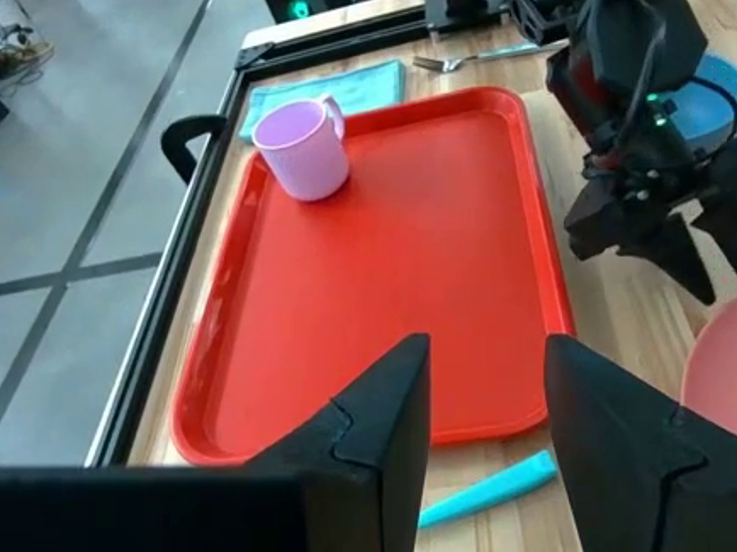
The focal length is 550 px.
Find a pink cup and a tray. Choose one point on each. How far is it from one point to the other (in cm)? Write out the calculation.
Pink cup: pixel (299, 129), depth ≈ 62.0 cm
Tray: pixel (420, 253), depth ≈ 55.6 cm
Gap in the image plane ≈ 19.9 cm
Depth gap = 62.0 − 55.6 = 6.4 cm
Distance = √(gap in the image plane² + depth gap²) = √(19.9² + 6.4²) = 20.9 cm
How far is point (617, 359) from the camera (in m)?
0.44
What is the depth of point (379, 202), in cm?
61.8
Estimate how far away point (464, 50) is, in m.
0.79
